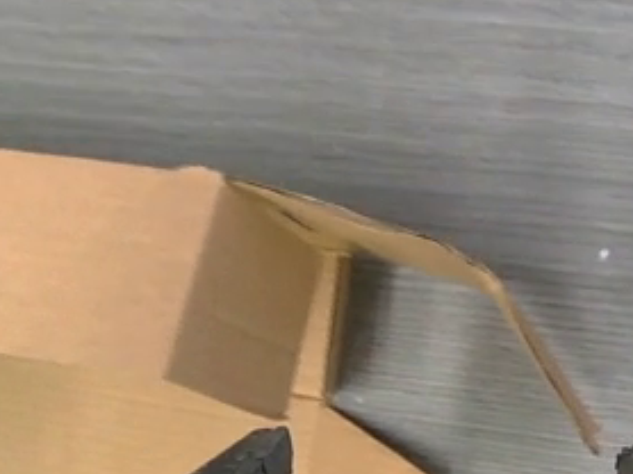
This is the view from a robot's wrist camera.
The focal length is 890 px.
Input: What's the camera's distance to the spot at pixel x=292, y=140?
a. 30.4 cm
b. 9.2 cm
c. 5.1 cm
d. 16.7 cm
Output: a
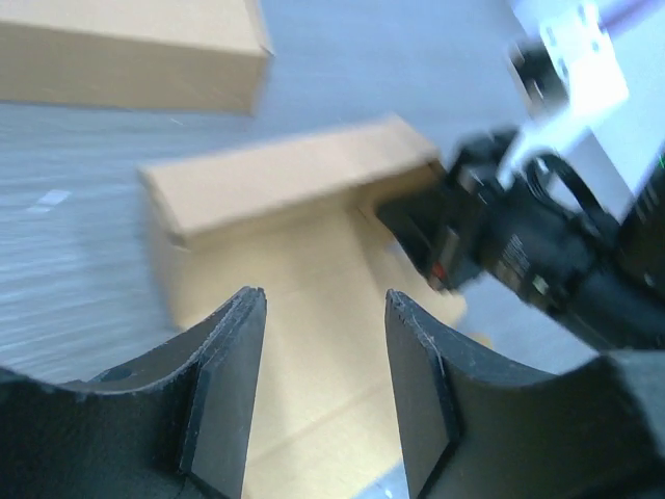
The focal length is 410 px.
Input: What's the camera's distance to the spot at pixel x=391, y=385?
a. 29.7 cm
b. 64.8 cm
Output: a
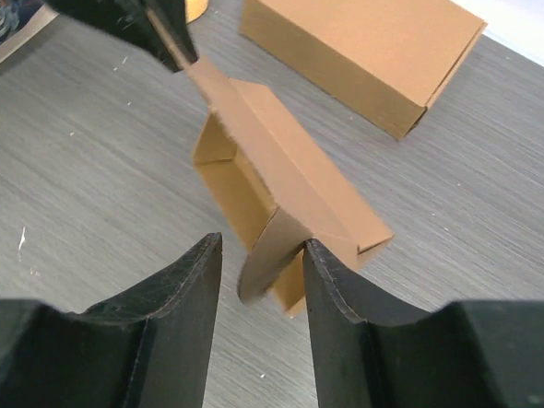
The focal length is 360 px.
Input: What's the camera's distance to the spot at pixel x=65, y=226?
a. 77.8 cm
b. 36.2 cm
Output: b
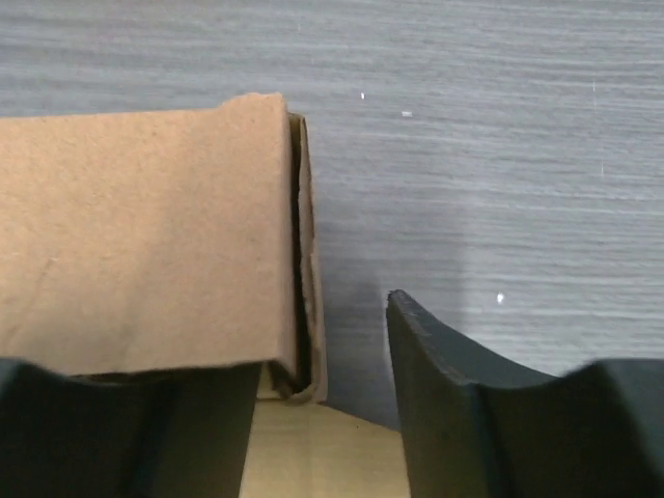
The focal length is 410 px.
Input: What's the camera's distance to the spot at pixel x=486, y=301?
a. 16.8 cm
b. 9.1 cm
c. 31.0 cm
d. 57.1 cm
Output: a
